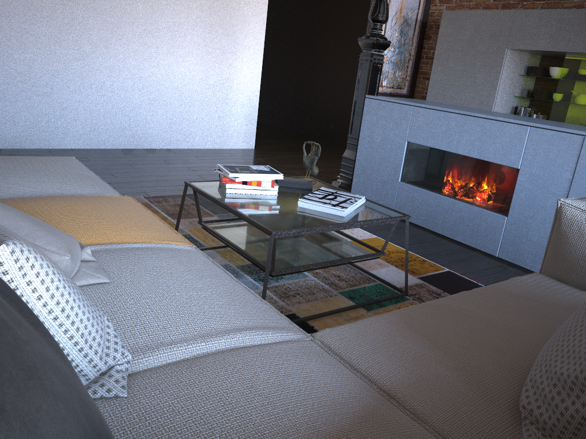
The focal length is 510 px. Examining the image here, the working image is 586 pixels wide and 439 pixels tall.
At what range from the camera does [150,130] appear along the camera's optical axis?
5.20 meters

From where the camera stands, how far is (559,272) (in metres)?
1.82

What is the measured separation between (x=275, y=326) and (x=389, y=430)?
0.42m

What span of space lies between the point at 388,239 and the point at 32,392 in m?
1.95

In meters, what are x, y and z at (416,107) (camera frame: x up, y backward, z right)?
(0.81, -3.53, 0.86)

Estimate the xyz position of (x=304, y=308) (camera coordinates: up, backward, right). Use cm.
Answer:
(-37, -218, 5)

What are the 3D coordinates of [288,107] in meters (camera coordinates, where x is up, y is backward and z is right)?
(1.79, -7.90, -0.07)

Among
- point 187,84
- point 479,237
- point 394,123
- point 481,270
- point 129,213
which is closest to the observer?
point 129,213

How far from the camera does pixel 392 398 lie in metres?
1.07

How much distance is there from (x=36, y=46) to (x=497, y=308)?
4405 mm

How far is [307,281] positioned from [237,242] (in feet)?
1.32

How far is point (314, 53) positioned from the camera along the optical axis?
287 inches

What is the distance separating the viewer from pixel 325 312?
6.93 feet

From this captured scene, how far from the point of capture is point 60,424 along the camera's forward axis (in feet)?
1.76

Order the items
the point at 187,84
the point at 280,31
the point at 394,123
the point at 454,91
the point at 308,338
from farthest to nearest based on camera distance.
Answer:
the point at 280,31, the point at 454,91, the point at 187,84, the point at 394,123, the point at 308,338

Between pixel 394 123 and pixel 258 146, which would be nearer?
pixel 394 123

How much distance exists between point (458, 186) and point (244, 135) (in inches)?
122

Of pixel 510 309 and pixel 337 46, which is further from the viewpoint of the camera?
pixel 337 46

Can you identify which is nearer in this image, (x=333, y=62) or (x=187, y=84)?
(x=187, y=84)

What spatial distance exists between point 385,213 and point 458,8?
212 inches

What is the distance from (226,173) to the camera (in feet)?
7.60

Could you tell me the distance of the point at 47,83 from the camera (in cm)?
452

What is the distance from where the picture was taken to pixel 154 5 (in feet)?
15.9
